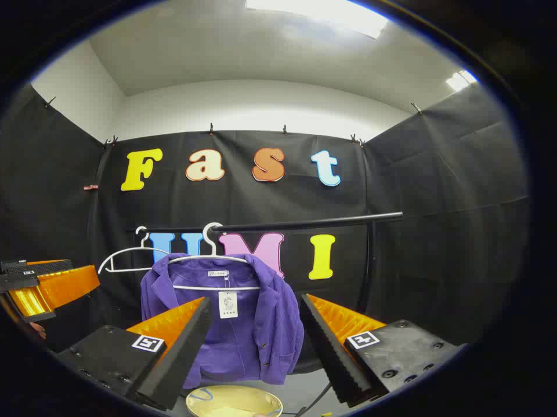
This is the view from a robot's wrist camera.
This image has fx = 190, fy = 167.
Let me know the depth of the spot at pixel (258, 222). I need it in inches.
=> Roughly 38.0in.
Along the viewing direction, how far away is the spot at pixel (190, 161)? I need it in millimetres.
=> Roughly 976mm.
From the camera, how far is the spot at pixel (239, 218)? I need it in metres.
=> Roughly 0.949m.
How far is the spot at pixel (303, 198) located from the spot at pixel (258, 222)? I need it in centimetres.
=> Roughly 31.0cm.
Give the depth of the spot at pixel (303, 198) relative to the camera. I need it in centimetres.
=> Roughly 106.5cm.
